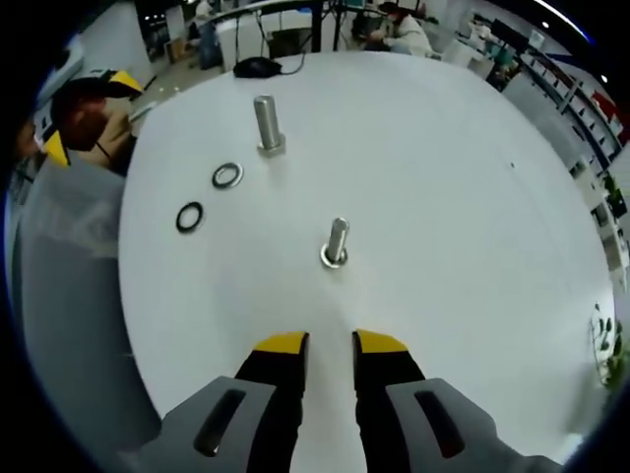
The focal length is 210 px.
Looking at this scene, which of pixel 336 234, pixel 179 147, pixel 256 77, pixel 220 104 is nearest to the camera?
pixel 336 234

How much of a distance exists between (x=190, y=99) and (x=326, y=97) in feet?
0.92

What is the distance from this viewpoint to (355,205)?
0.607 ft

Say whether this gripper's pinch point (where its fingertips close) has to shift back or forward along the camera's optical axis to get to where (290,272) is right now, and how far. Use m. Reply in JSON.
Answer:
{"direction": "forward", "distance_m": 0.034}

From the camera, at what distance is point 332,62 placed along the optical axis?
0.34m

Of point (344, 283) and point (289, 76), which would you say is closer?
point (344, 283)

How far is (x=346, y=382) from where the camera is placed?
12.7 centimetres

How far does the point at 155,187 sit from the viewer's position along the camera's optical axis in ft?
0.63

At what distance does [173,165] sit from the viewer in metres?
0.21

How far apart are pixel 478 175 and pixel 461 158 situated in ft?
0.11

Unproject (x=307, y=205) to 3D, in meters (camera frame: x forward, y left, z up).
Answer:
(0.183, 0.013, 0.031)

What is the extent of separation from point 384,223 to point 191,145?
0.26 m

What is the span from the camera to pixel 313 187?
19.1 centimetres

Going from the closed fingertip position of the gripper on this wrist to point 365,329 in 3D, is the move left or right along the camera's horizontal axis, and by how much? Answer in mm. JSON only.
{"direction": "right", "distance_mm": 28}

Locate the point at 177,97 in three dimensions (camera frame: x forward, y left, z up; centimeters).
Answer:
(29.6, 32.4, 32.0)

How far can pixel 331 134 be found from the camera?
224 millimetres

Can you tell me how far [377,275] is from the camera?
0.525 ft

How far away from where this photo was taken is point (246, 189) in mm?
189

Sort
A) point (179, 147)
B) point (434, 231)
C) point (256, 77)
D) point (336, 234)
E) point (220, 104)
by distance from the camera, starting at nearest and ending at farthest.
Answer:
1. point (336, 234)
2. point (434, 231)
3. point (179, 147)
4. point (220, 104)
5. point (256, 77)

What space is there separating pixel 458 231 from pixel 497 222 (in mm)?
77

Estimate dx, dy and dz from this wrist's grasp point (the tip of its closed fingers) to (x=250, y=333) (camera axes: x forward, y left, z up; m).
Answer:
(0.014, 0.058, -0.008)

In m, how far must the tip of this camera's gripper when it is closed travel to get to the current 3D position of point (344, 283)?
0.04

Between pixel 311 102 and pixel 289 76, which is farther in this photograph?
pixel 289 76

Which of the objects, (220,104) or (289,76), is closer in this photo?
(220,104)

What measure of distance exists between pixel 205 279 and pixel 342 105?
0.28 meters

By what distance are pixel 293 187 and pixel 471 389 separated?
0.848 ft

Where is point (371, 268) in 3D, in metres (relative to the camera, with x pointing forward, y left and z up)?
(0.162, -0.039, -0.022)
